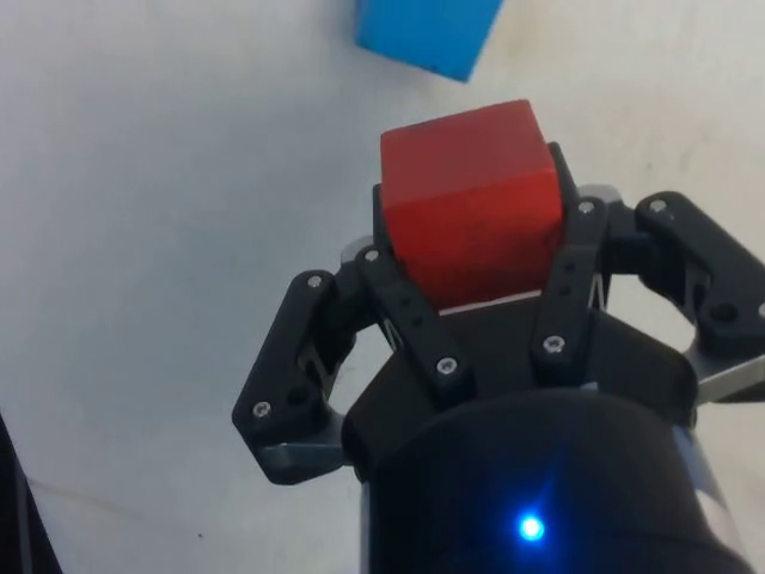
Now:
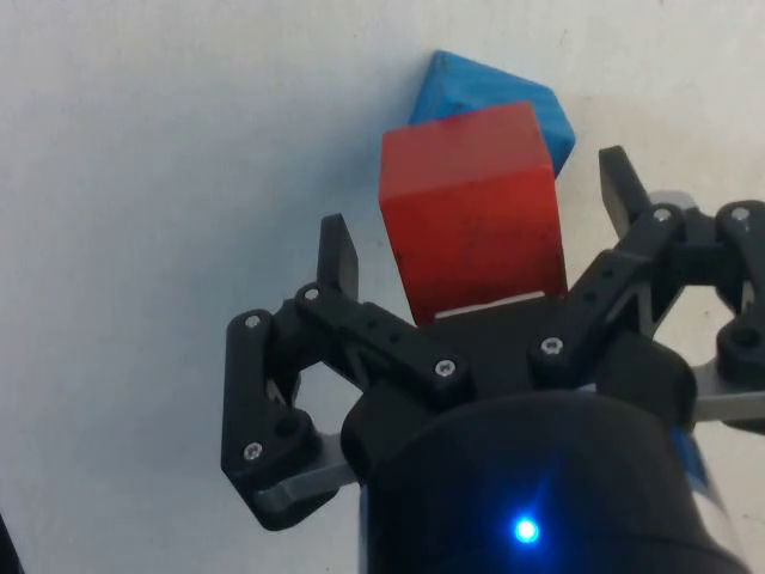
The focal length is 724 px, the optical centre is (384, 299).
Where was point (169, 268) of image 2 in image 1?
[146, 121]
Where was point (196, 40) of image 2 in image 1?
out of view
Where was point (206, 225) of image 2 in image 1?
[180, 75]
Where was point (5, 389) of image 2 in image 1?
out of view
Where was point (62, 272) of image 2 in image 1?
[44, 125]
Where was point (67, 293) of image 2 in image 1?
[49, 148]
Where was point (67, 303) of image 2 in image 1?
[50, 158]
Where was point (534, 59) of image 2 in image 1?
out of view
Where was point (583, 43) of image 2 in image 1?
out of view
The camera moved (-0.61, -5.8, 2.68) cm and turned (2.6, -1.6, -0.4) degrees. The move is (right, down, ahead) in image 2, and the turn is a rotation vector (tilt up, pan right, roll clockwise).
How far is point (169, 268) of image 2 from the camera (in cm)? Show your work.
In image 1: (146, 121)
Lens distortion: small
Without the rotation = (146, 121) rotated by (-2.6, 1.6, 0.4) degrees = (172, 155)
Disparity in y = 155 - 268 = -113 px
Pixels from centre = 155 - 299 = -144 px
Depth = (focal length × move down - pixels from centre × move ahead) / disparity = (724 × (-5.8) - (-144) × 2.68) / (-113) = (-4199.2 - (-385.92)) / (-113) = -3813.28 / (-113) = 33.7 cm
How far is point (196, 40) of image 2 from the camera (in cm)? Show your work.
In image 1: out of view, so can't triangulate
Depth ≈ 28.1 cm
